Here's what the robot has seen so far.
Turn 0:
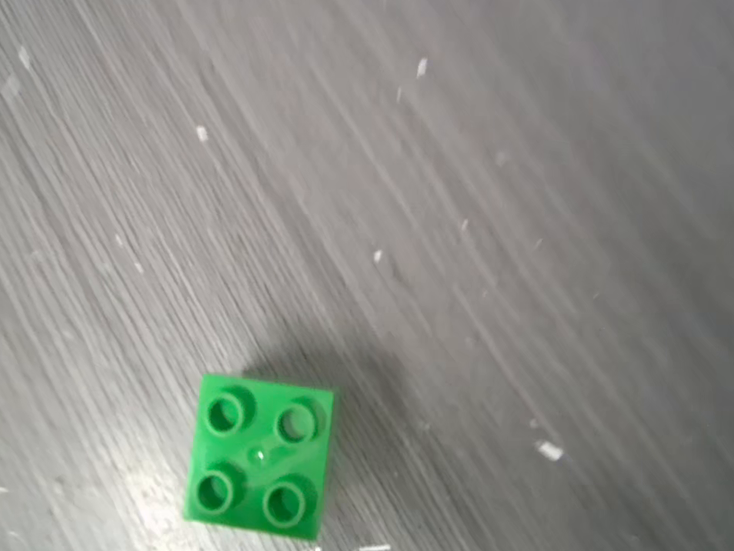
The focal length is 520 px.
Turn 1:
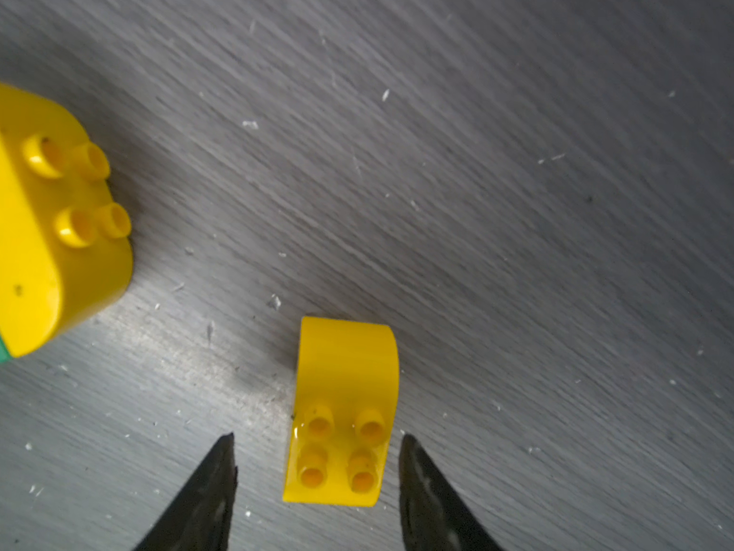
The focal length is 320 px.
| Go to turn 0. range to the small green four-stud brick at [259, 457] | 5 inches |
